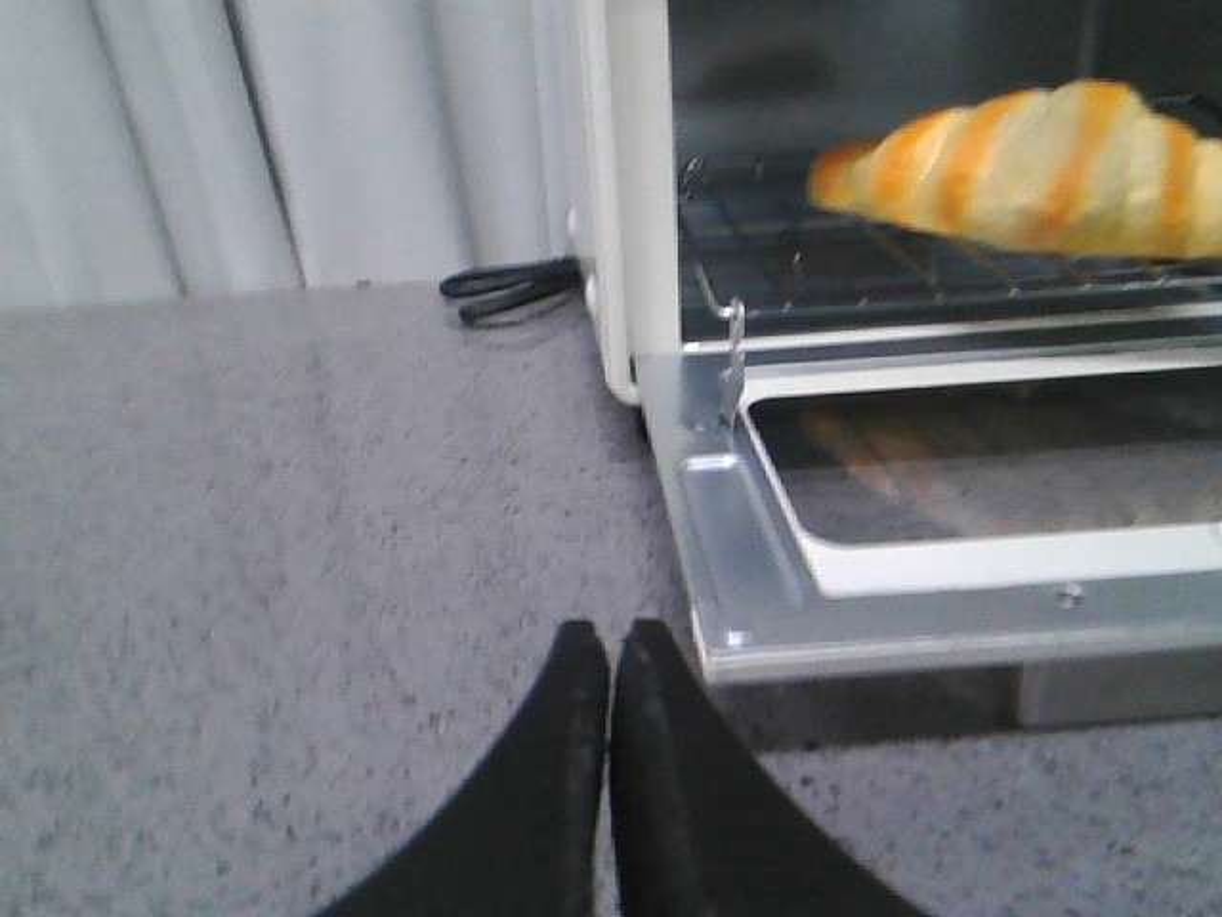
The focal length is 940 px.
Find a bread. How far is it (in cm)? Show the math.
Pixel: (1079, 170)
Edge pixels: (1013, 248), (1021, 93)
Apparent size = √((1021 - 1013)² + (248 - 93)²) = 155 px
Actual size ≈ 4.8 cm
Depth = focal length · actual size / apparent size = 940 · 4.8 / 155 = 29.1 cm
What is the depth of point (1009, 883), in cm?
18.5
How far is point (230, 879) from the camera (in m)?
0.200
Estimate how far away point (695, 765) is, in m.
0.080
